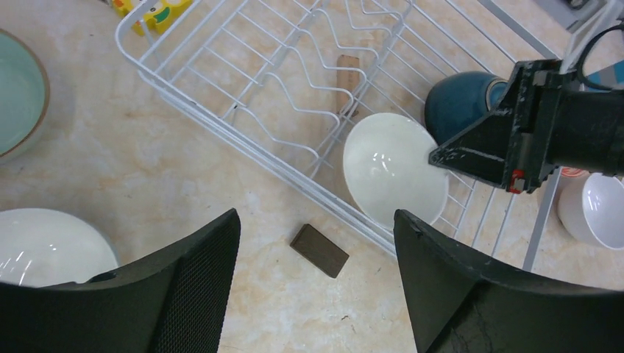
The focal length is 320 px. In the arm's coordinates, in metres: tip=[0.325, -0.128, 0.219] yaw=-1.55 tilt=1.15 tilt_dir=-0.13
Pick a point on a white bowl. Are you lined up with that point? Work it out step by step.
White bowl: at (393, 179)
Where the gripper would land if lowered vertically: (254, 240)
Gap right in the picture ≈ 0.130 m
Gap up in the picture ≈ 0.061 m
Picture right, in the arm's axes = (cos(yaw), sin(yaw)) = (cos(-1.55), sin(-1.55)) = (0.021, -1.000)
Picture up, in the arm's axes = (-sin(yaw), cos(yaw)) = (1.000, 0.021)
Move = gap right × picture right + gap up × picture up = 0.130 × (0.021, -1.000) + 0.061 × (1.000, 0.021) = (0.064, -0.129) m
Goal = tip + move = (0.325, -0.128) + (0.064, -0.129) = (0.389, -0.257) m
Distance to move = √(0.064² + (-0.129)²) = 0.144 m
Lined up (within 0.02 m)? 0.144 ≥ 0.02, so no
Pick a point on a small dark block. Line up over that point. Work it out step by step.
Small dark block: at (310, 244)
Where the gripper would land if lowered vertically: (254, 240)
Gap right in the picture ≈ 0.057 m
Gap up in the picture ≈ -0.004 m
Picture right, in the arm's axes = (cos(yaw), sin(yaw)) = (cos(-1.55), sin(-1.55)) = (0.021, -1.000)
Picture up, in the arm's axes = (-sin(yaw), cos(yaw)) = (1.000, 0.021)
Move = gap right × picture right + gap up × picture up = 0.057 × (0.021, -1.000) + (-0.004) × (1.000, 0.021) = (-0.003, -0.057) m
Goal = tip + move = (0.325, -0.128) + (-0.003, -0.057) = (0.322, -0.185) m
Distance to move = √((-0.003)² + (-0.057)²) = 0.057 m
Lined up before moving (within 0.02 m)? 0.057 ≥ 0.02, so no
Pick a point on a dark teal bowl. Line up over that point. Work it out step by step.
Dark teal bowl: at (464, 95)
Where the gripper would land if lowered vertically: (254, 240)
Gap right in the picture ≈ 0.216 m
Gap up in the picture ≈ 0.164 m
Picture right, in the arm's axes = (cos(yaw), sin(yaw)) = (cos(-1.55), sin(-1.55)) = (0.021, -1.000)
Picture up, in the arm's axes = (-sin(yaw), cos(yaw)) = (1.000, 0.021)
Move = gap right × picture right + gap up × picture up = 0.216 × (0.021, -1.000) + 0.164 × (1.000, 0.021) = (0.169, -0.213) m
Goal = tip + move = (0.325, -0.128) + (0.169, -0.213) = (0.494, -0.341) m
Distance to move = √(0.169² + (-0.213)²) = 0.272 m
Lined up before moving (within 0.02 m)? 0.272 ≥ 0.02, so no
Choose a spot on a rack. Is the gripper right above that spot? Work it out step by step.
Rack: at (239, 66)
Where the gripper would land if lowered vertically: (254, 240)
Gap right in the picture ≈ -0.030 m
Gap up in the picture ≈ 0.196 m
Picture right, in the arm's axes = (cos(yaw), sin(yaw)) = (cos(-1.55), sin(-1.55)) = (0.021, -1.000)
Picture up, in the arm's axes = (-sin(yaw), cos(yaw)) = (1.000, 0.021)
Move = gap right × picture right + gap up × picture up = -0.030 × (0.021, -1.000) + 0.196 × (1.000, 0.021) = (0.195, 0.034) m
Goal = tip + move = (0.325, -0.128) + (0.195, 0.034) = (0.520, -0.094) m
Distance to move = √(0.195² + 0.034²) = 0.198 m
Lined up (within 0.02 m)? 0.198 ≥ 0.02, so no
